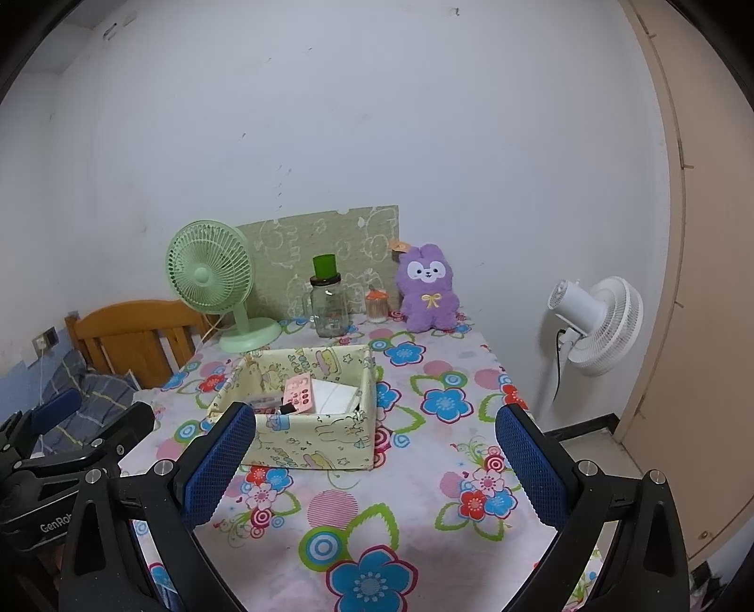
Operator: The pale yellow fabric box at <311, 442> stays put while the purple plush bunny is moved to it. Is that move closer to the camera or farther from the camera?
Robot: closer
Operator: Please say whether the purple plush bunny appears left or right of the pale yellow fabric box at <311, 442> in the photo.
Robot: right
Operator: Can you confirm whether the purple plush bunny is wider than 0.08 m? (Y/N)
Robot: Y.
Operator: On the screen, to get to the pale yellow fabric box at <311, 442>, which vertical direction does the purple plush bunny need to take?
Robot: down
